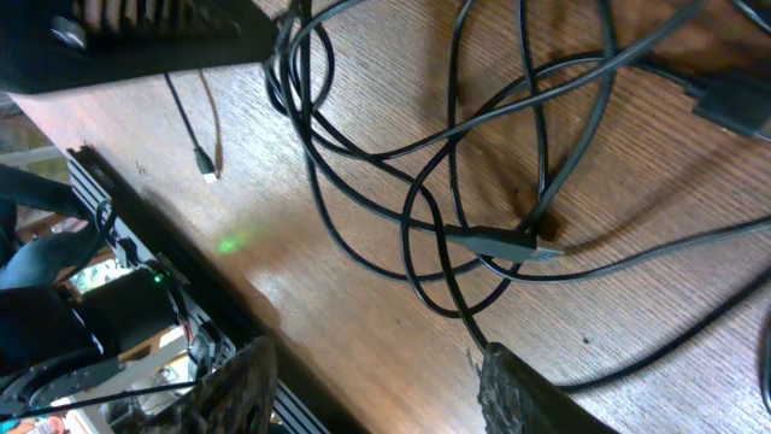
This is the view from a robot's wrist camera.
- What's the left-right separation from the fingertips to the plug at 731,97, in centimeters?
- Approximately 10.6 centimeters right.
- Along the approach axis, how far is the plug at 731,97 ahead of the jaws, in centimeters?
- Looks like 5.1 centimeters.
